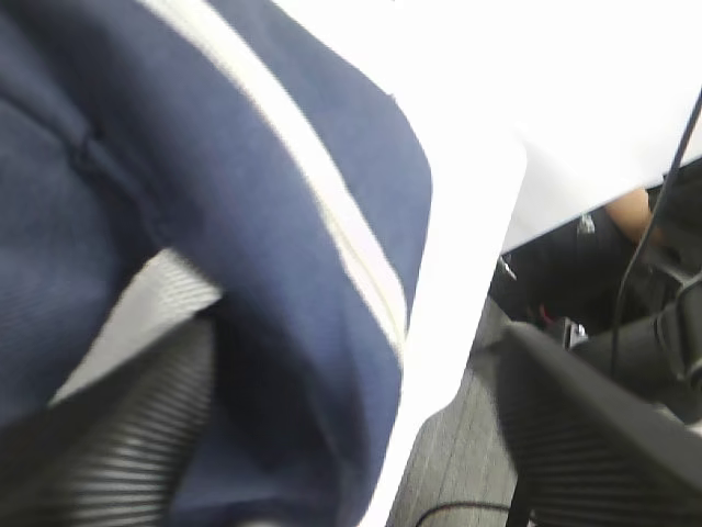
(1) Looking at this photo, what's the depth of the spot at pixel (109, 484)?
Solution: Approximately 7.5 cm.
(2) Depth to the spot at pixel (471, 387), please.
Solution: About 138.2 cm.
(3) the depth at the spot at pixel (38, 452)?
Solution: That's 6.6 cm.
